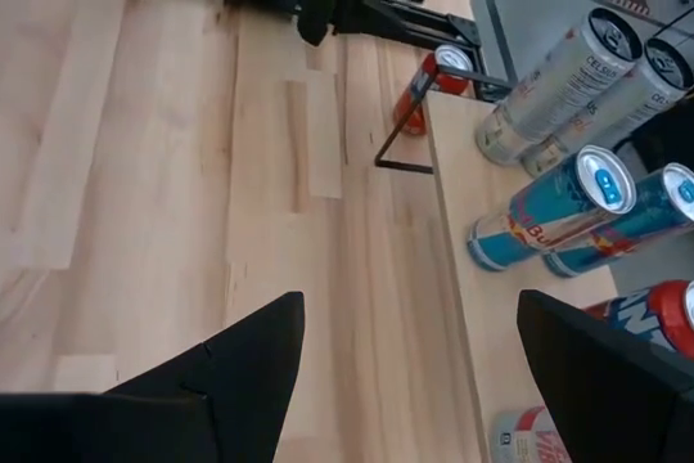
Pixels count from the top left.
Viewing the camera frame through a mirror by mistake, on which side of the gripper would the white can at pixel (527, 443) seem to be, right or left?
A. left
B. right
A. left
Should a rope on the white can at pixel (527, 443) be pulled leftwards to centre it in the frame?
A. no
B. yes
B. yes
